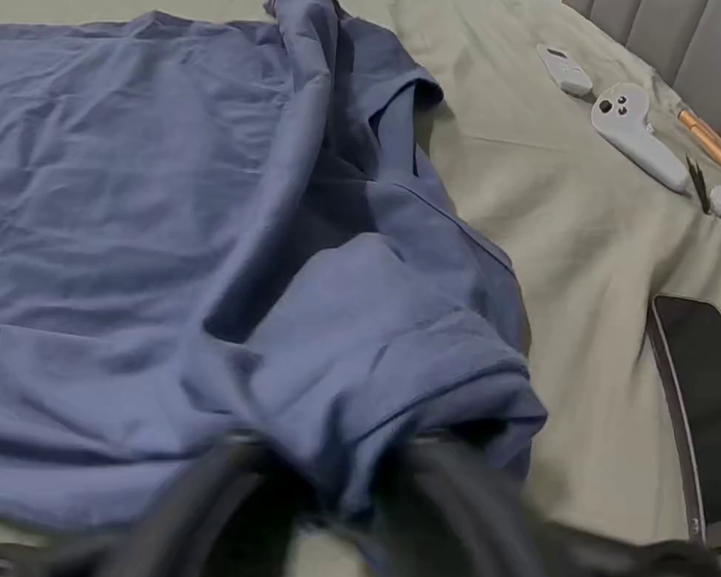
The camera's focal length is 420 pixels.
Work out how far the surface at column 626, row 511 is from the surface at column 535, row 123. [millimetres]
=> Approximately 318 mm
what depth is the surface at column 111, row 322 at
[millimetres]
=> Approximately 166 mm
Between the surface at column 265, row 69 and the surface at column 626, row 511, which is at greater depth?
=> The surface at column 265, row 69
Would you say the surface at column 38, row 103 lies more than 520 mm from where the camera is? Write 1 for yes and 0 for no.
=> 0
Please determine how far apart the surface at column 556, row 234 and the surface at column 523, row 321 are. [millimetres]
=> Approximately 84 mm
